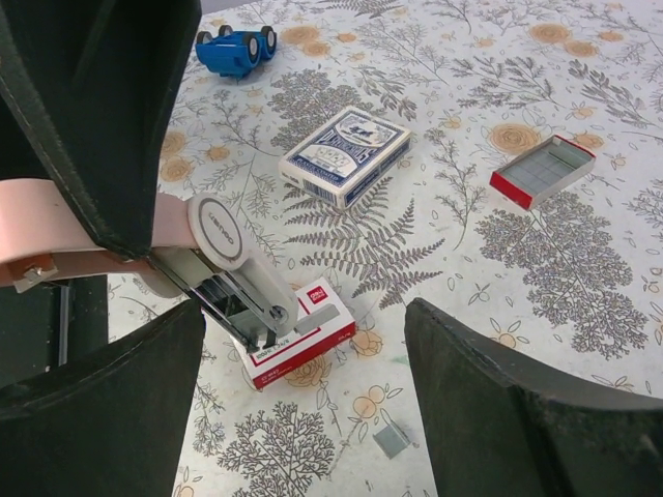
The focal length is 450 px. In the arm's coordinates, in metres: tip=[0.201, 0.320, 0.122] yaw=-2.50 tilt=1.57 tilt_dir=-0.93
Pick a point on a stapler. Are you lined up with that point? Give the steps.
Stapler: at (24, 245)
Going straight down, the gripper lands at: (329, 428)
Error right in the picture ≈ -0.043 m
Error up in the picture ≈ -0.029 m (as if seen from straight overhead; perspective puts the point's pixel above the landing spot)
Picture right, in the arm's axes = (cos(yaw), sin(yaw)) = (cos(-2.50), sin(-2.50)) = (-0.801, -0.598)
Picture up, in the arm's axes = (-sin(yaw), cos(yaw)) = (0.598, -0.801)
Move = error right * picture right + error up * picture up = -0.043 * (-0.801, -0.598) + (-0.029) * (0.598, -0.801) = (0.017, 0.049) m
Target = tip + move = (0.201, 0.320) + (0.017, 0.049) = (0.218, 0.369) m
Length of the move = sqrt(0.017^2 + 0.049^2) = 0.052 m
Lined up (within 0.02 m)? 0.052 >= 0.02, so no
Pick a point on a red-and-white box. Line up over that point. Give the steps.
Red-and-white box: at (274, 361)
Going straight down, the gripper lands at: (329, 428)
Error right in the picture ≈ -0.029 m
Error up in the picture ≈ 0.032 m
Picture right, in the arm's axes = (cos(yaw), sin(yaw)) = (cos(-2.50), sin(-2.50)) = (-0.801, -0.598)
Picture up, in the arm's axes = (-sin(yaw), cos(yaw)) = (0.598, -0.801)
Move = error right * picture right + error up * picture up = -0.029 * (-0.801, -0.598) + 0.032 * (0.598, -0.801) = (0.042, -0.008) m
Target = tip + move = (0.201, 0.320) + (0.042, -0.008) = (0.243, 0.312) m
Length of the move = sqrt(0.042^2 + (-0.008)^2) = 0.043 m
Already lined up (within 0.02 m)? 0.043 >= 0.02, so no
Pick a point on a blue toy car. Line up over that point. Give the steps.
Blue toy car: at (231, 52)
Going straight down, the gripper lands at: (329, 428)
Error right in the picture ≈ -0.079 m
Error up in the picture ≈ 0.337 m
Picture right, in the arm's axes = (cos(yaw), sin(yaw)) = (cos(-2.50), sin(-2.50)) = (-0.801, -0.598)
Picture up, in the arm's axes = (-sin(yaw), cos(yaw)) = (0.598, -0.801)
Move = error right * picture right + error up * picture up = -0.079 * (-0.801, -0.598) + 0.337 * (0.598, -0.801) = (0.265, -0.223) m
Target = tip + move = (0.201, 0.320) + (0.265, -0.223) = (0.466, 0.097) m
Length of the move = sqrt(0.265^2 + (-0.223)^2) = 0.346 m
Already lined up (within 0.02 m)? 0.346 >= 0.02, so no
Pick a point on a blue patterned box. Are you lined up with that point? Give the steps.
Blue patterned box: at (347, 154)
Going straight down, the gripper lands at: (329, 428)
Error right in the picture ≈ 0.022 m
Error up in the picture ≈ 0.197 m
Picture right, in the arm's axes = (cos(yaw), sin(yaw)) = (cos(-2.50), sin(-2.50)) = (-0.801, -0.598)
Picture up, in the arm's axes = (-sin(yaw), cos(yaw)) = (0.598, -0.801)
Move = error right * picture right + error up * picture up = 0.022 * (-0.801, -0.598) + 0.197 * (0.598, -0.801) = (0.100, -0.171) m
Target = tip + move = (0.201, 0.320) + (0.100, -0.171) = (0.301, 0.149) m
Length of the move = sqrt(0.100^2 + (-0.171)^2) = 0.198 m
Lined up (within 0.02 m)? 0.198 >= 0.02, so no
